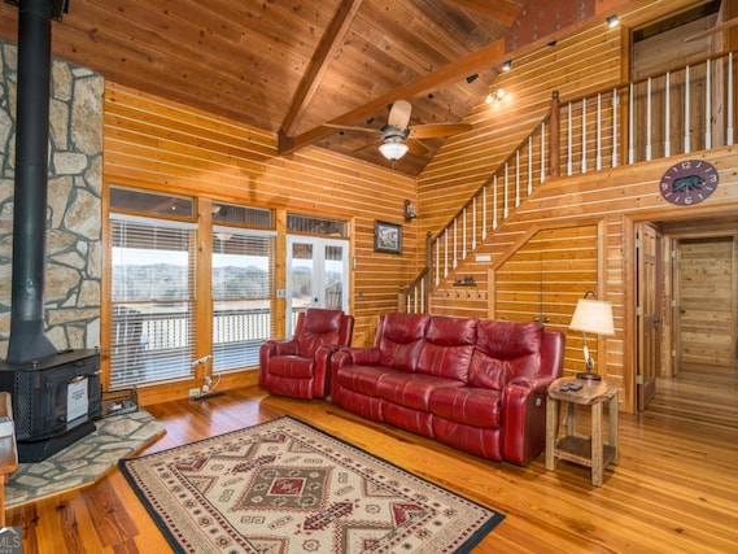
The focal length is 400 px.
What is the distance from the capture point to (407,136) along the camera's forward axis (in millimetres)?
3842

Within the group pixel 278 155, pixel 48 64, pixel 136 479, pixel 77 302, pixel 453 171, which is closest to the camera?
pixel 136 479

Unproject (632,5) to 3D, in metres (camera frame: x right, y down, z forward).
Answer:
(1.82, -1.87, 2.81)

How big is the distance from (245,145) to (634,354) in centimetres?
531

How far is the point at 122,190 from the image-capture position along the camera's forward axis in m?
4.29

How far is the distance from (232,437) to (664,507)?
318 cm

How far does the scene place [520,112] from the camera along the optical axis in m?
6.33

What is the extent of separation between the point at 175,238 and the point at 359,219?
3114 millimetres

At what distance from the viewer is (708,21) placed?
548 cm

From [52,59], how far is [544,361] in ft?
17.9

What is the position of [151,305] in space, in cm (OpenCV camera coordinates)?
(-251, 33, 445)

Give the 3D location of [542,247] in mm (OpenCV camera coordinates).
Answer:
(2146, -370, 4986)

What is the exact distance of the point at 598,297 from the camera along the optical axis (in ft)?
15.1

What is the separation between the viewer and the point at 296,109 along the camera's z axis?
17.4 ft

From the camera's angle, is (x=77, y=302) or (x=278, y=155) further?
(x=278, y=155)

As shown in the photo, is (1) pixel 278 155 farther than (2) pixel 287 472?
Yes

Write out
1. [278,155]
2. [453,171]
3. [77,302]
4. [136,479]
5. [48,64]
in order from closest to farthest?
[136,479], [48,64], [77,302], [278,155], [453,171]

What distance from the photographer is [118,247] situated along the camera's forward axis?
166 inches

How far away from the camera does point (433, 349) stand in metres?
4.03

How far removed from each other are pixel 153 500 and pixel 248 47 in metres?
4.46

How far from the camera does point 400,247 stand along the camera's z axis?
24.9 feet

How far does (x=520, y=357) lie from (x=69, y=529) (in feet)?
11.2

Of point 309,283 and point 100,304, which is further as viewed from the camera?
point 309,283
